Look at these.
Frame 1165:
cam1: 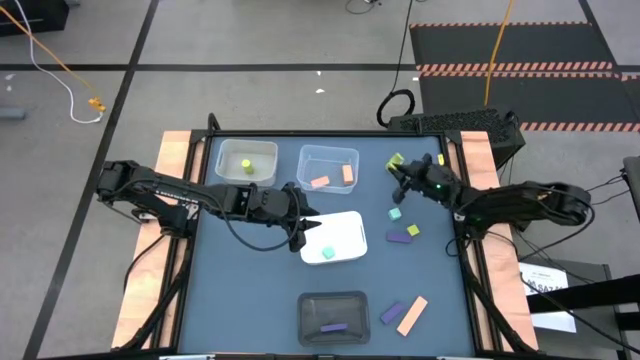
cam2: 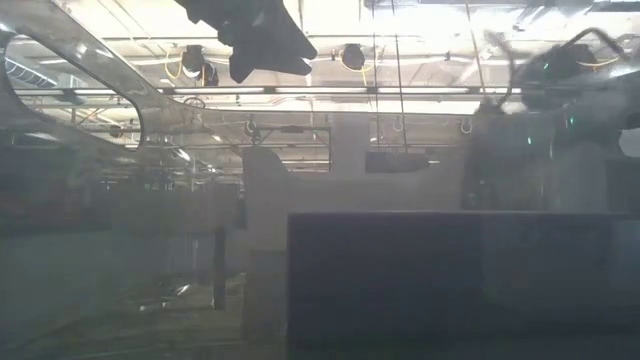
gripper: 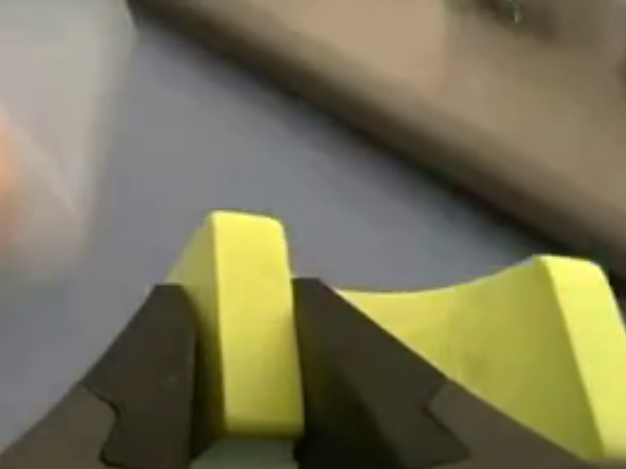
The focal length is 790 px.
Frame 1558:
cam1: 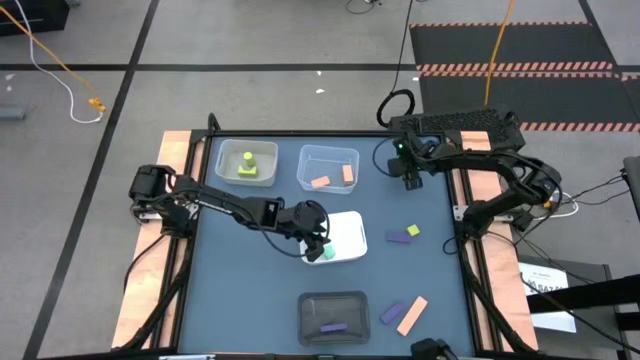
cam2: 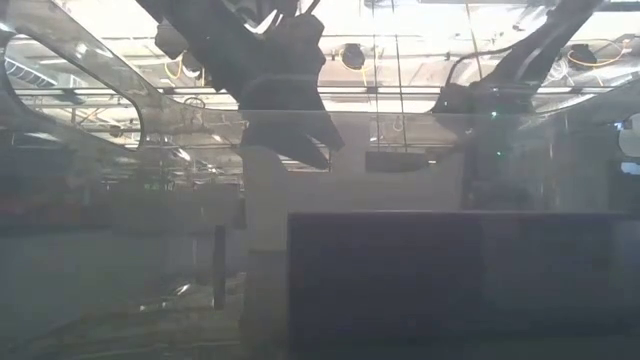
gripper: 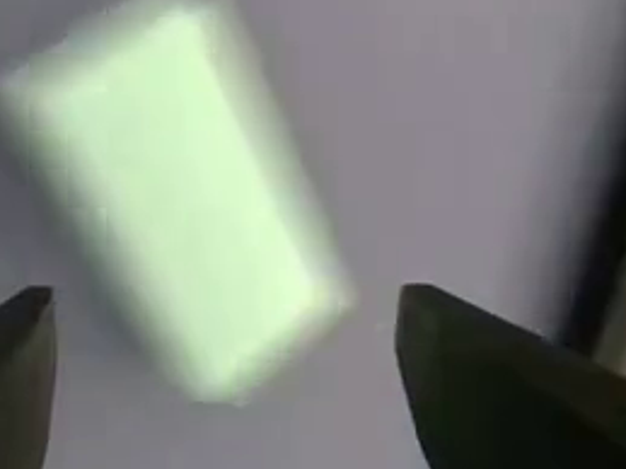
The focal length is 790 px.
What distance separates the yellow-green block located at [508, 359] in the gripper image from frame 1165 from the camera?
11.6 cm.

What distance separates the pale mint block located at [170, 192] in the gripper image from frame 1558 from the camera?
10.3 cm.

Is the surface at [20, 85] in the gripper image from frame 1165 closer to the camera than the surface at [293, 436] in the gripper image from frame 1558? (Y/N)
N.

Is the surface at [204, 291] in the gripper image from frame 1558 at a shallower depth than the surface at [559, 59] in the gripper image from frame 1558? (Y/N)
Y.

